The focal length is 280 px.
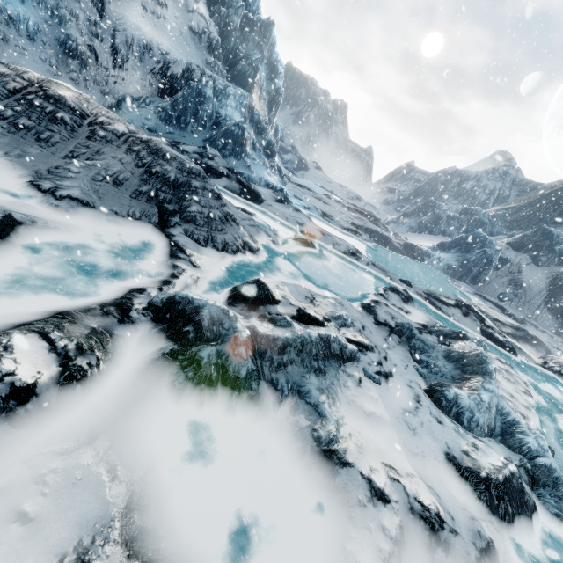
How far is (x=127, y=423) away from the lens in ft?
10.1

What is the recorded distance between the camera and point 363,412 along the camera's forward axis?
4.92m

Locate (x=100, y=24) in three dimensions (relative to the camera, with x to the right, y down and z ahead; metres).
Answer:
(-11.57, -16.47, 18.02)

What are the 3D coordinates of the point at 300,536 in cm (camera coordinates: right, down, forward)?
(21, 278, 308)

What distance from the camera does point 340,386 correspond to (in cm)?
517

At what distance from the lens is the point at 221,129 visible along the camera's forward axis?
19.5 meters

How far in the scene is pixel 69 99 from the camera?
828 centimetres

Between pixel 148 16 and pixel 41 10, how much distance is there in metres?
11.7

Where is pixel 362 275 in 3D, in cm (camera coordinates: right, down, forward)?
(407, -29, 1409)

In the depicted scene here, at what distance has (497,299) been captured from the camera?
3098 cm

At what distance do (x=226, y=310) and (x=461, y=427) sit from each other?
214 inches

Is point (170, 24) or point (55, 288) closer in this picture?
point (55, 288)

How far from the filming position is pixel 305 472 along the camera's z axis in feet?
11.7

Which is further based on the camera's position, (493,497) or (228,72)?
(228,72)

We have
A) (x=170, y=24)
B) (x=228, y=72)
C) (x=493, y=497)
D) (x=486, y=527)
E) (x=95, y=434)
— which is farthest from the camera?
(x=228, y=72)

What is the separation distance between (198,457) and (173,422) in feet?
1.65

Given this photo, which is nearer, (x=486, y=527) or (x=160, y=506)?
(x=160, y=506)

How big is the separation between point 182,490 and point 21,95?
35.9ft

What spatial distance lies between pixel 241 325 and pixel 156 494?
7.90 ft

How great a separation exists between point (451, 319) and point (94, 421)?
15471 mm

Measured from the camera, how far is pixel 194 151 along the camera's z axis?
608 inches

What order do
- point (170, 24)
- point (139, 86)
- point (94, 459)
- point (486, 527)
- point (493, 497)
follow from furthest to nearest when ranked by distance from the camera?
point (170, 24) > point (139, 86) > point (493, 497) > point (486, 527) > point (94, 459)

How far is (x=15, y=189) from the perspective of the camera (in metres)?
5.75
